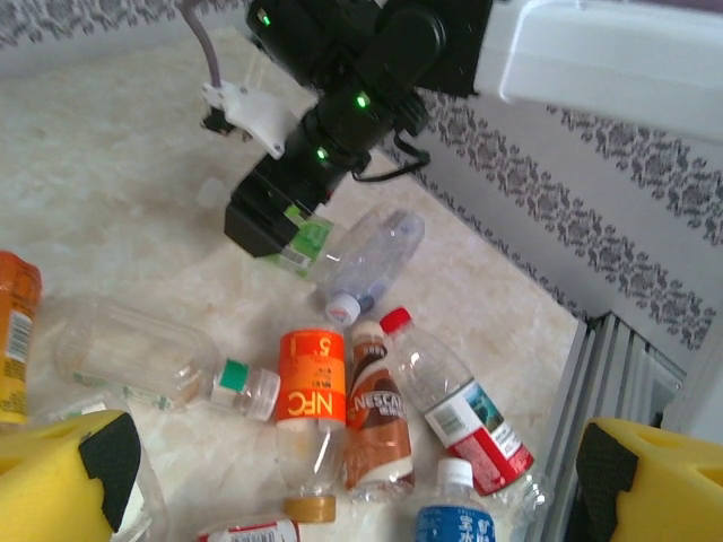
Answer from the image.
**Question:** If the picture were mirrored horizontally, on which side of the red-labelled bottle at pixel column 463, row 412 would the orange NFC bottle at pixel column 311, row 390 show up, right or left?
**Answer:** right

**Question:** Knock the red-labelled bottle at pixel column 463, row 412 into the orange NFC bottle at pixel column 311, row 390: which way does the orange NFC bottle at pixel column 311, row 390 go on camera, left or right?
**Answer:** left

